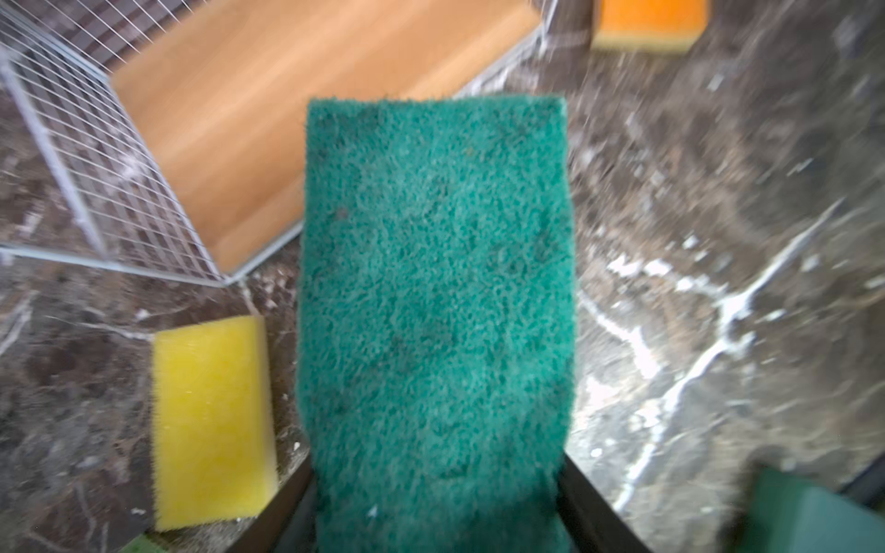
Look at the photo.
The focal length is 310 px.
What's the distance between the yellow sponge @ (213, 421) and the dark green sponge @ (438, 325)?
about 20.9 cm
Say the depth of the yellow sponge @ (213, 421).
about 19.9 cm
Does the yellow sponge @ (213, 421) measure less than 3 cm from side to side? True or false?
false
